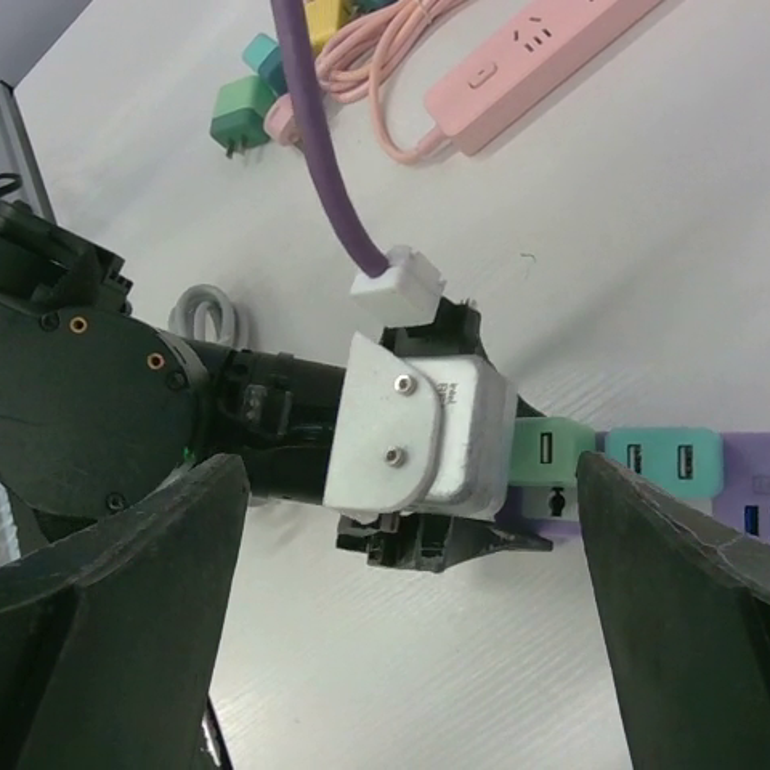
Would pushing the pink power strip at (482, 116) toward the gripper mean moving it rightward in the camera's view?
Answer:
No
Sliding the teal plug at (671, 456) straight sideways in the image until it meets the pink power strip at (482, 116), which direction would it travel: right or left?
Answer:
Left
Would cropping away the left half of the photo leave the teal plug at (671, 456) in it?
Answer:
Yes
